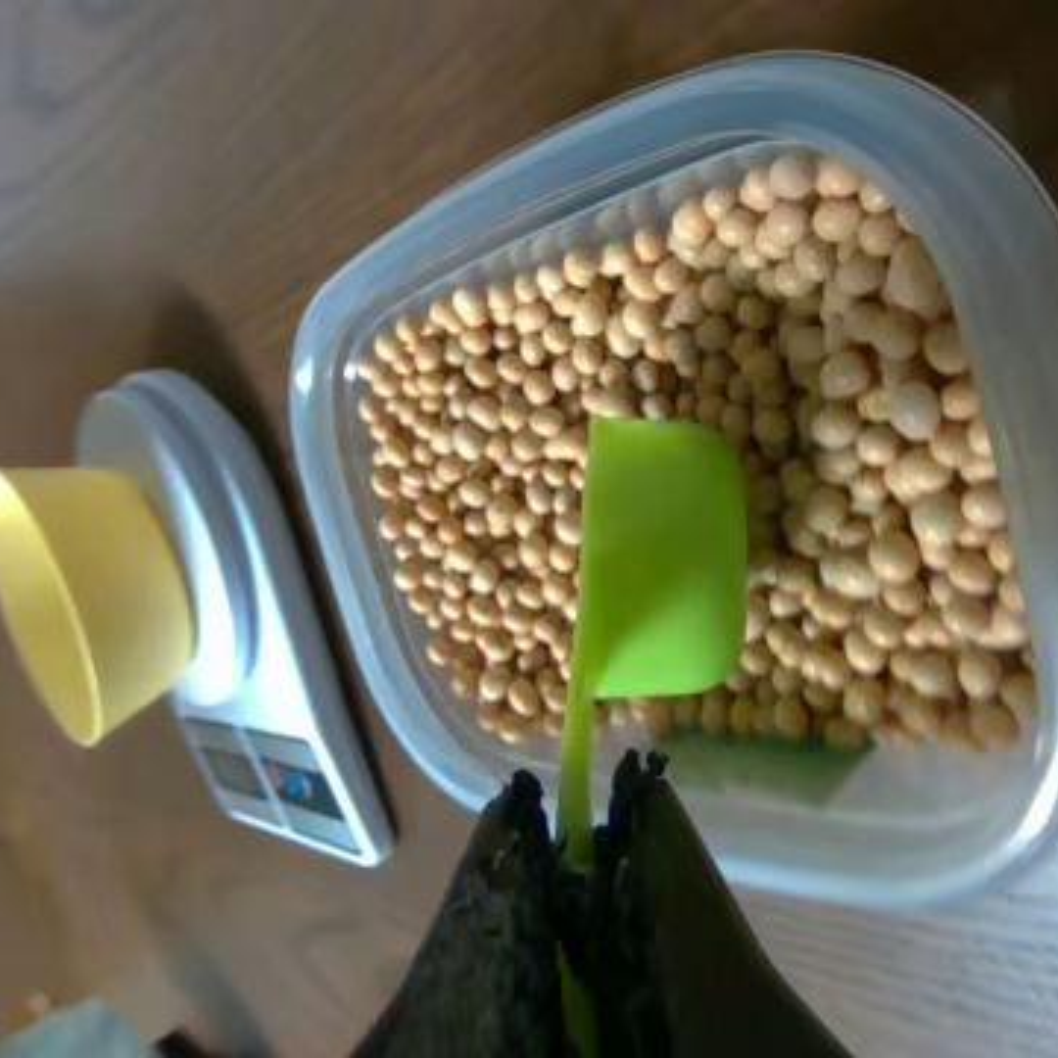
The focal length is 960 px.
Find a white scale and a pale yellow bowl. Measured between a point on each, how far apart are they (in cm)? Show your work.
White scale: pixel (257, 695), depth ≈ 40.0 cm
Pale yellow bowl: pixel (80, 556), depth ≈ 34.7 cm
Gap in the image plane ≈ 7.7 cm
Depth gap = 40.0 - 34.7 = 5.3 cm
Total distance = √(gap in the image plane² + depth gap²) = √(7.7² + 5.3²) = 9.3 cm
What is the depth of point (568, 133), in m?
0.137
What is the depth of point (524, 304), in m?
0.175
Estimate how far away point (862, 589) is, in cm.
14.6
